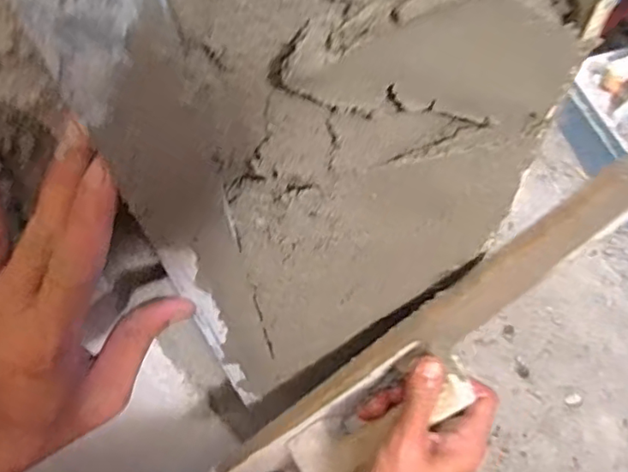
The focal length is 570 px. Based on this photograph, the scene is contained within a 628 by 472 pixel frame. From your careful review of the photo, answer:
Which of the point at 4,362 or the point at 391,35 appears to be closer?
the point at 391,35

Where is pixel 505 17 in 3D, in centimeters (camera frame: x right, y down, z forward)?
(6.7, -7.6, 19.8)

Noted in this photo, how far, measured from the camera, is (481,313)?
0.41m

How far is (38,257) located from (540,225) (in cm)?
27.7

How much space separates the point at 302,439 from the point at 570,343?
1.42m

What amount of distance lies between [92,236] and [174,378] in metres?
0.31

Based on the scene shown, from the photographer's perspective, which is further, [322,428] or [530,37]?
[322,428]

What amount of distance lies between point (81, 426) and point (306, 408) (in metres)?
0.21

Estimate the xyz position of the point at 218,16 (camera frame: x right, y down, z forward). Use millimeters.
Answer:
(-29, -68, 175)

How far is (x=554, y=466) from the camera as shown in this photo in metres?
1.50

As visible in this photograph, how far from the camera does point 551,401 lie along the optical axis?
5.182 ft

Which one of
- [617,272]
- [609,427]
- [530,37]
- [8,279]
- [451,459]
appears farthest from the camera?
[617,272]

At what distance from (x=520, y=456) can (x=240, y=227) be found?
1.48m

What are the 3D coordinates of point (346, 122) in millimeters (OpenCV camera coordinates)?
(13, -45, 224)

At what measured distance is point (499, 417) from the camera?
5.098 ft

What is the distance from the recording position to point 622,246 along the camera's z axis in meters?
1.82

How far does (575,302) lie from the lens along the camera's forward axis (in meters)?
1.74

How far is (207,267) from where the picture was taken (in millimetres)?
274

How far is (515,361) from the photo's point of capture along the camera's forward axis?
5.320ft

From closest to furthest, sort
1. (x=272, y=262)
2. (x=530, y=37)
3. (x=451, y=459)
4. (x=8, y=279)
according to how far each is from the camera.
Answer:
(x=530, y=37) < (x=8, y=279) < (x=272, y=262) < (x=451, y=459)

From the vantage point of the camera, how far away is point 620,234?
1.84 metres

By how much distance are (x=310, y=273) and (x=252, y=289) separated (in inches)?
1.31

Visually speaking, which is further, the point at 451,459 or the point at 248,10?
the point at 451,459
